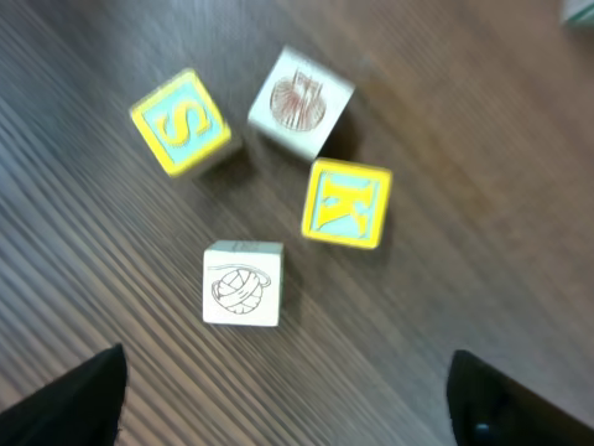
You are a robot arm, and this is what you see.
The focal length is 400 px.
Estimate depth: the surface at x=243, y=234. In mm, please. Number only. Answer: 183
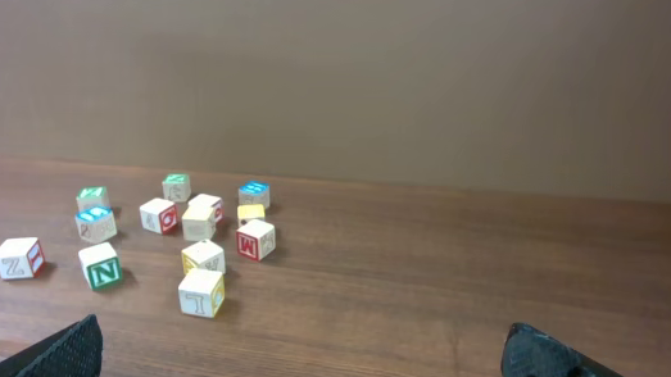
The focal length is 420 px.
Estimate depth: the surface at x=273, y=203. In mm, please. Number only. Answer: 565
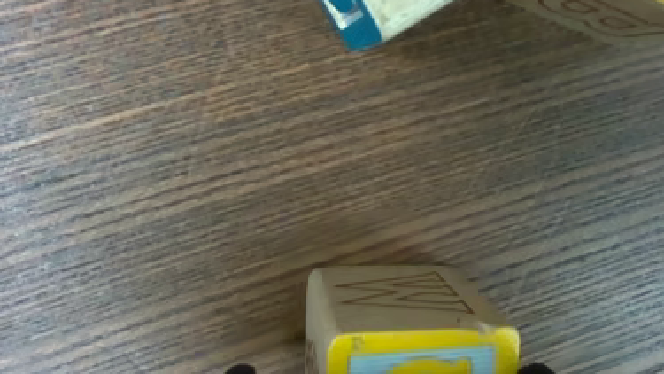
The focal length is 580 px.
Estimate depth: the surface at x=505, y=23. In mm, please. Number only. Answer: 106
